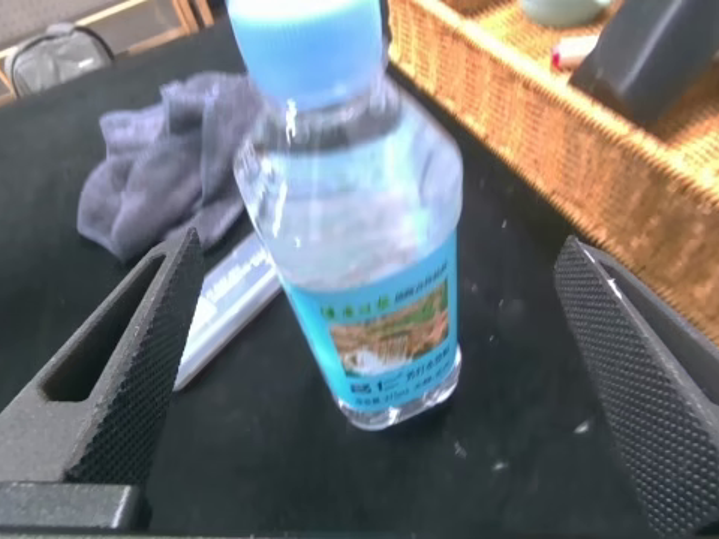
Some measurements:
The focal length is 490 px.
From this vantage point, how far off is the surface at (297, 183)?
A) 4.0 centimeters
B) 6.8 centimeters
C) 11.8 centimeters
C

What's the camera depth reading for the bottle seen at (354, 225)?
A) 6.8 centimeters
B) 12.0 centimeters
B

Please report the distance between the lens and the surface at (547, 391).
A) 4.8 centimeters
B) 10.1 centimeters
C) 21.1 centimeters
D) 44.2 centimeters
C

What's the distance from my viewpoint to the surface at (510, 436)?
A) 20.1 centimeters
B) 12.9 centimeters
A

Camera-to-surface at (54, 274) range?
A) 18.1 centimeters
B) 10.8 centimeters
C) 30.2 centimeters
C

